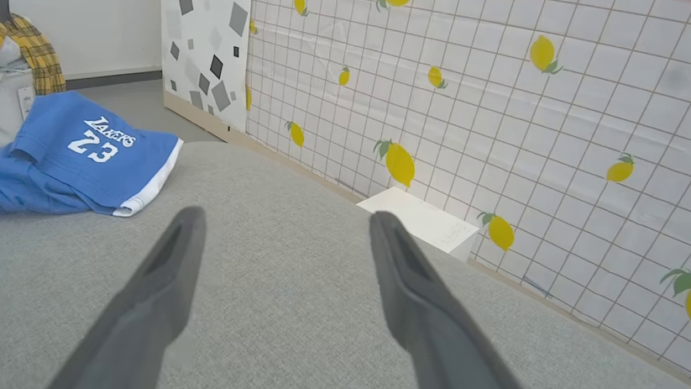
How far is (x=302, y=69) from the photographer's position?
110.0cm

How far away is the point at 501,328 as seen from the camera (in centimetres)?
35.7

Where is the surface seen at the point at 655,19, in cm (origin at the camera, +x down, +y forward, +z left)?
(-25.4, 66.2, -44.5)

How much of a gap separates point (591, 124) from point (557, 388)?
565 mm

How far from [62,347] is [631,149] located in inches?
31.90

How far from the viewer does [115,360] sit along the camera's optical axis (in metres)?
0.07

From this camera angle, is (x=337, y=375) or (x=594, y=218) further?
(x=594, y=218)

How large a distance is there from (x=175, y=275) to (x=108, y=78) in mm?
2006

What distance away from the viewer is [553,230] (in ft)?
2.75

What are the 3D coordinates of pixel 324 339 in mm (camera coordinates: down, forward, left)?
(102, 299, 15)

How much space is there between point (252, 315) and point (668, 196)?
700 mm

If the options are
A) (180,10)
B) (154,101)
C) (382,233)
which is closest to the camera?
(382,233)

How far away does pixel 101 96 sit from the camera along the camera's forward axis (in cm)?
161.9

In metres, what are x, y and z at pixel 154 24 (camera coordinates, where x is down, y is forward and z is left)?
(-0.778, 1.763, 0.864)

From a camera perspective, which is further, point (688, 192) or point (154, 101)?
point (154, 101)

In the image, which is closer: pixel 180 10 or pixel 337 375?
pixel 337 375

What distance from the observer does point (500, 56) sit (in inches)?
31.56

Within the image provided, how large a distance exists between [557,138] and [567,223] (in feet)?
0.51

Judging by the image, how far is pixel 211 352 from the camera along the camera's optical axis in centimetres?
26.8

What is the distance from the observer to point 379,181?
41.40 inches

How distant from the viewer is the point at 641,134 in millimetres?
716

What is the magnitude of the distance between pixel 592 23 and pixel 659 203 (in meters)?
0.30

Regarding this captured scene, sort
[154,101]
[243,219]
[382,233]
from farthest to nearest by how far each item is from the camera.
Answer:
[154,101] → [243,219] → [382,233]
